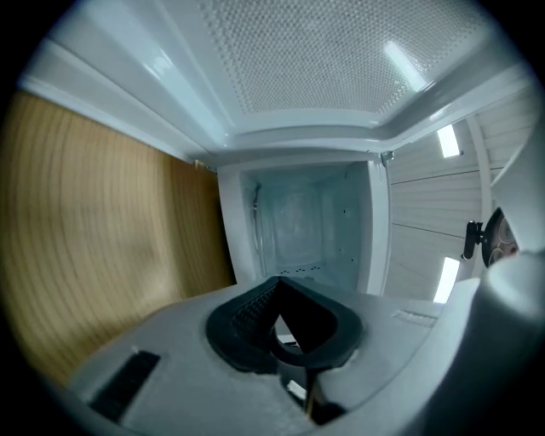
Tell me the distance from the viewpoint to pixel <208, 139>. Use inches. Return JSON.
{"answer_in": 3}
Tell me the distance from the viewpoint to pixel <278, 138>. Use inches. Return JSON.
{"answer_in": 4}
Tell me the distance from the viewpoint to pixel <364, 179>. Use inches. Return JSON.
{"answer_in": 6}
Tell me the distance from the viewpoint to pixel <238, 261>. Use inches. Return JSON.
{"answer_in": 7}
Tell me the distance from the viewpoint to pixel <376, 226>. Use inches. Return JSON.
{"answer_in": 6}
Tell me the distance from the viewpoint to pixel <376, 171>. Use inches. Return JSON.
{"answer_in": 6}
